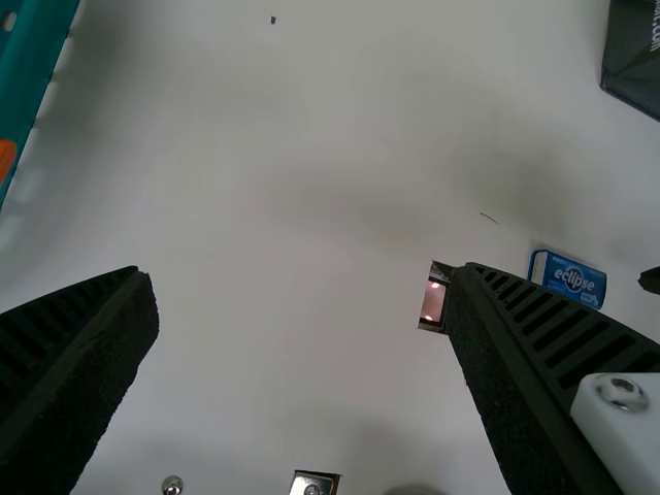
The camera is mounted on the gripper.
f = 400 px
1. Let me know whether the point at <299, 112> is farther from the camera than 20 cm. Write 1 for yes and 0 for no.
1
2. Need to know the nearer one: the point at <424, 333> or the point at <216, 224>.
The point at <216, 224>
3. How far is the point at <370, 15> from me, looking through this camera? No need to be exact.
35 cm
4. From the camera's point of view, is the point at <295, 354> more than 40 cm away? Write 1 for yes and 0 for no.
0
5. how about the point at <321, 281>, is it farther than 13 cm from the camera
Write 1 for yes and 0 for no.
1
